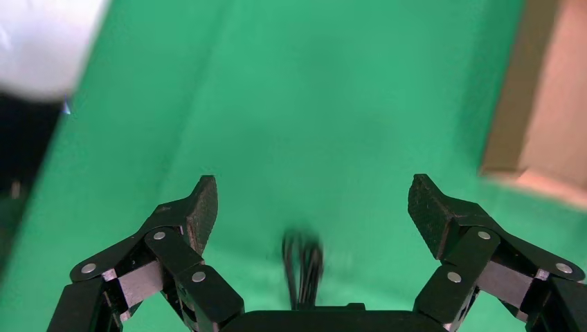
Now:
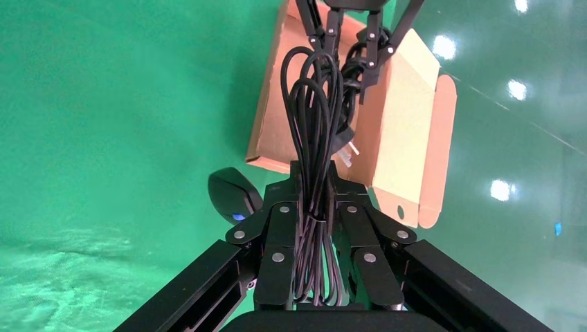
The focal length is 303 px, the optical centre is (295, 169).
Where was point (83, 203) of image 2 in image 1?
[308, 202]
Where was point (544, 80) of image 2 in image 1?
out of view
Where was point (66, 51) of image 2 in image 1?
[295, 20]
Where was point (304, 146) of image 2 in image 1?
moved
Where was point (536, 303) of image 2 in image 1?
out of view
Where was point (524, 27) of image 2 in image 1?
out of view
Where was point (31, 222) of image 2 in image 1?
[260, 221]
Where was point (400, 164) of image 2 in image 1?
out of view
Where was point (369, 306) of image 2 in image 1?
on the gripper
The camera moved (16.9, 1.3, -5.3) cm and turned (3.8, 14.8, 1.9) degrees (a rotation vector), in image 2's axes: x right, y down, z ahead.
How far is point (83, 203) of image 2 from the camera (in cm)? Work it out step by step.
In image 1: (308, 202)
Lens distortion: small
Without the rotation = (308, 202) rotated by (-3.8, -14.8, -1.9) degrees = (230, 224)
Shift in x = 230 − 83 = 147 px
Pixels from centre = 230 − 295 = -65 px
Depth = (focal length × move right − pixels from centre × move ahead) ÷ shift = (303 × 16.9 − (-65) × (-5.3)) ÷ 147 = (5120.7 − 344.5) ÷ 147 = 4776.2 ÷ 147 = 32.5 cm
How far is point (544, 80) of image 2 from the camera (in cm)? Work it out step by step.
In image 1: out of view, so can't triangulate
Estimated depth ≈ 76.4 cm
